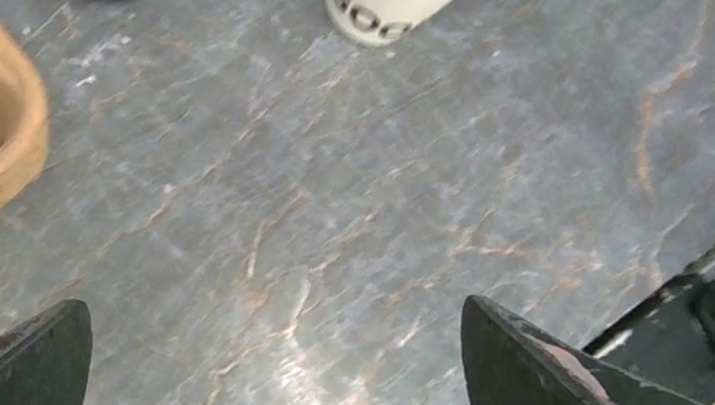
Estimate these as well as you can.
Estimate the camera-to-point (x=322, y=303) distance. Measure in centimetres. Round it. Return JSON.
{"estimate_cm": 39}
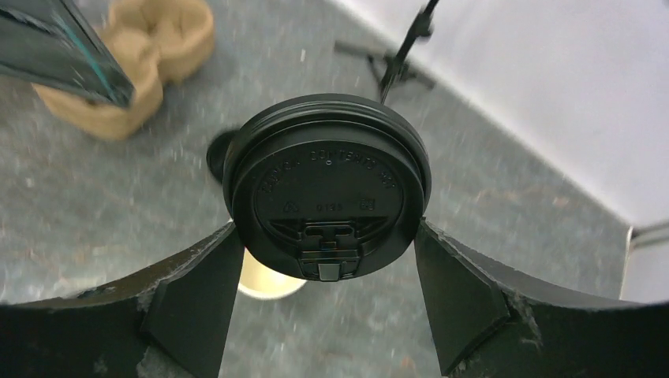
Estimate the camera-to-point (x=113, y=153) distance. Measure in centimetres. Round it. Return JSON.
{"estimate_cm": 41}
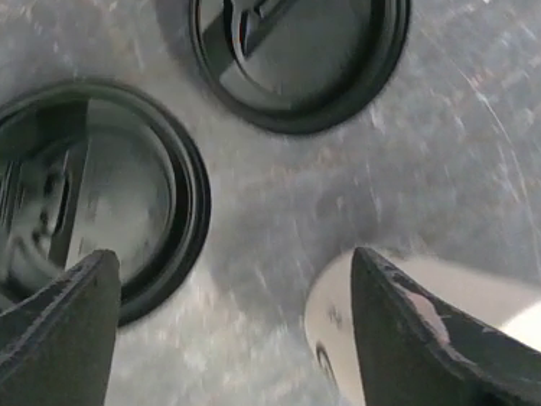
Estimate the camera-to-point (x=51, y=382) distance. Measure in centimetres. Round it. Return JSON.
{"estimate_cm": 9}
